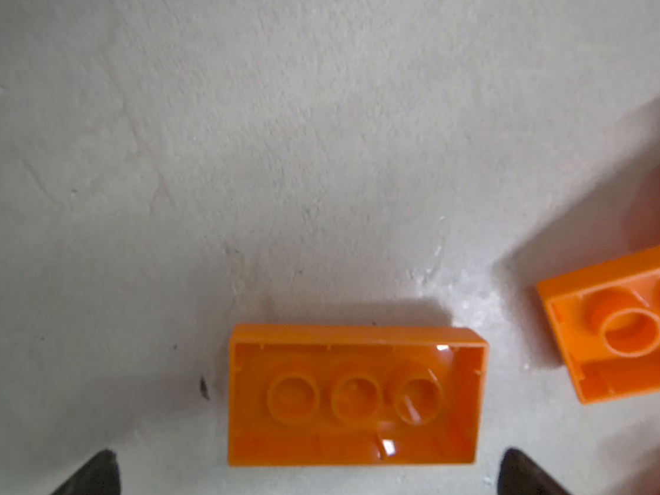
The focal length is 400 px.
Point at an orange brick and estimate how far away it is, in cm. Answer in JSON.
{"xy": [335, 394], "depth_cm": 9.7}
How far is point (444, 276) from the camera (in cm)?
10.9
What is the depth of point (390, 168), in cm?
10.4
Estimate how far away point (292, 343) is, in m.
0.094
